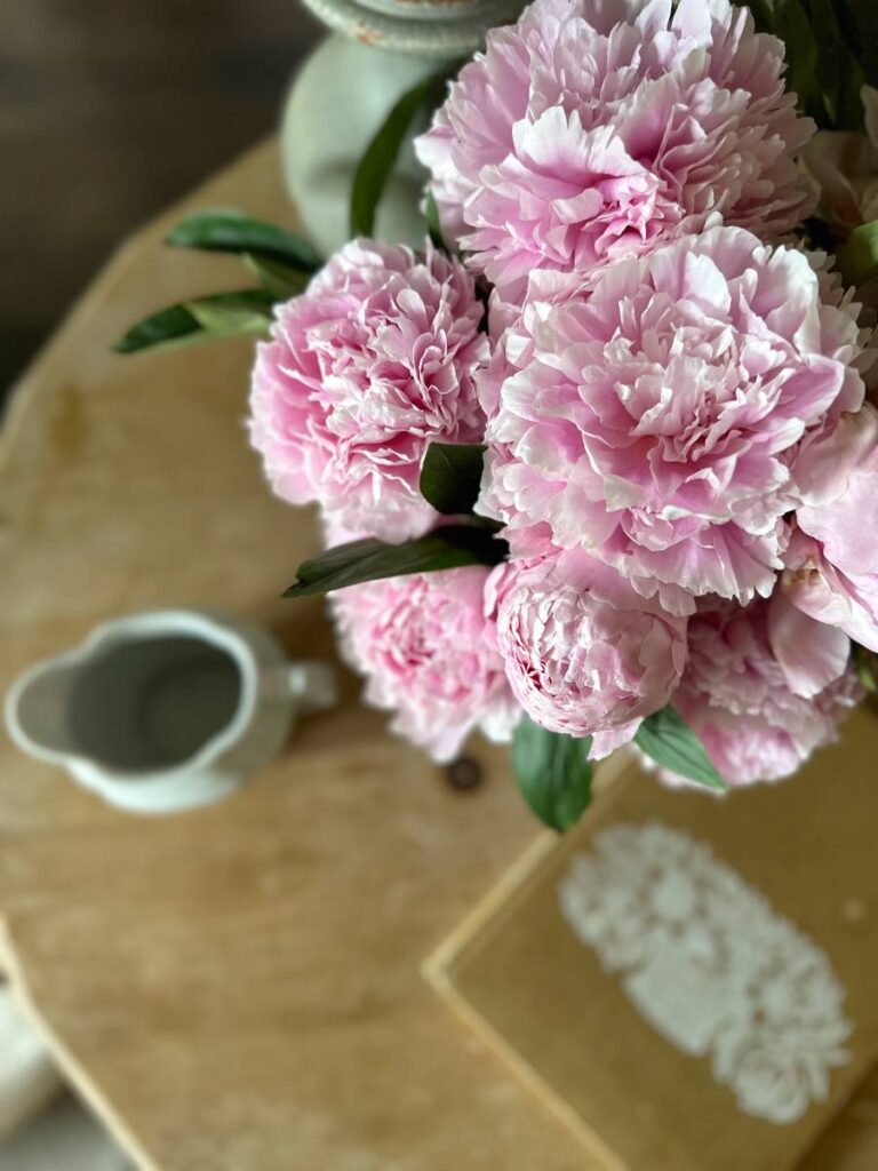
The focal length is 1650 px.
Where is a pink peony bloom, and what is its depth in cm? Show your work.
Location: (670, 409)
Edge pixels: (512, 543), (824, 280)
Size in the image = sqrt((824 - 512)^2 + (543 - 280)^2) = 408 px
Actual size ≈ 12.9 cm
Distance = focal length * actual size / size in the image = 1650 * 12.9 / 408 = 52.2 cm
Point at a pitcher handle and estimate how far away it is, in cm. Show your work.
Location: (304, 685)
Edge pixels: (269, 677), (337, 691)
Size in the image = sqrt((337 - 269)^2 + (691 - 677)^2) = 69 px
Actual size ≈ 3.6 cm
Distance = focal length * actual size / size in the image = 1650 * 3.6 / 69 = 86.1 cm
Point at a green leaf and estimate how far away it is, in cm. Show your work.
Location: (398, 557)
Edge pixels: (284, 595), (503, 541)
Size in the image = sqrt((503 - 284)^2 + (595 - 541)^2) = 226 px
Actual size ≈ 8.3 cm
Distance = focal length * actual size / size in the image = 1650 * 8.3 / 226 = 60.6 cm
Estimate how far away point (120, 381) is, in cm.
94.5
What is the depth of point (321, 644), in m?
0.897
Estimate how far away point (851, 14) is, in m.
0.602
